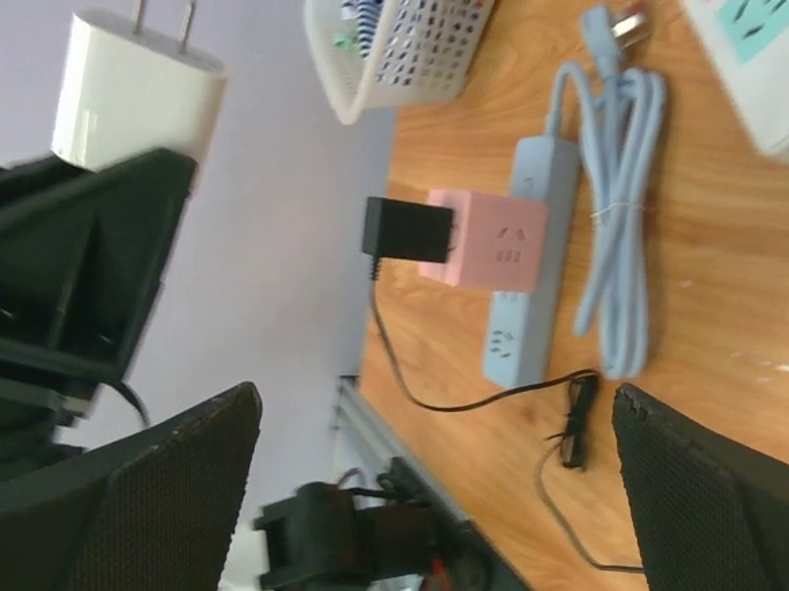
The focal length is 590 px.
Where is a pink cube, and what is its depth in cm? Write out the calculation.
Position in the image: (500, 222)
Edge pixels: (475, 287), (489, 193)
Size in pixels = √((489 - 475)² + (287 - 193)²) = 95 px
True size ≈ 5.8 cm
Depth = focal length × true size / size in pixels = 590 × 5.8 / 95 = 36.0 cm
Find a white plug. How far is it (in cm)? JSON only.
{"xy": [141, 88], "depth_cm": 16.7}
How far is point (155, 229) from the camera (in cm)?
18.3
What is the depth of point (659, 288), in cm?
32.7
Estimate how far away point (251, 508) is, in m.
0.786
